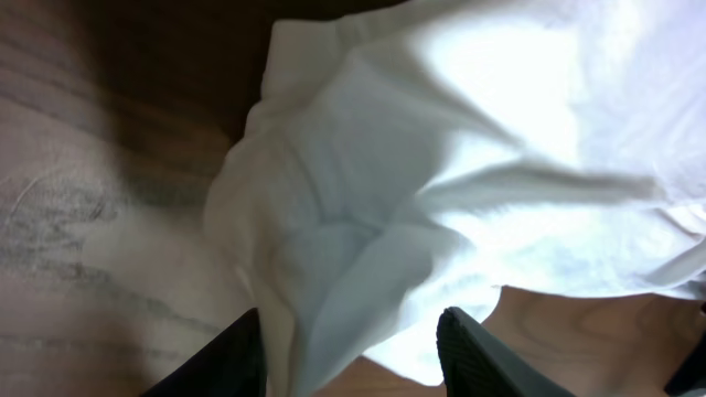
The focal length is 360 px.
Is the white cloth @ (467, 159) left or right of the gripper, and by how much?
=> The side offset from the fingertips to the white cloth @ (467, 159) works out to 2.2 inches right.
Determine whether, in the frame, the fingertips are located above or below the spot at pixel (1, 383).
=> In the frame, the fingertips are above the spot at pixel (1, 383).
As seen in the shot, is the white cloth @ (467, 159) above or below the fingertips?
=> The white cloth @ (467, 159) appears above the fingertips in the shot.
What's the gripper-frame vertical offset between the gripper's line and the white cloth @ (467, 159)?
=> To bring the jaws onto the white cloth @ (467, 159) vertically in the wrist view, the gripper should travel 0.5 inches up.
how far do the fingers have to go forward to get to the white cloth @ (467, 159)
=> In the gripper's forward direction, the gap from the tips to the white cloth @ (467, 159) measures 3.8 inches.
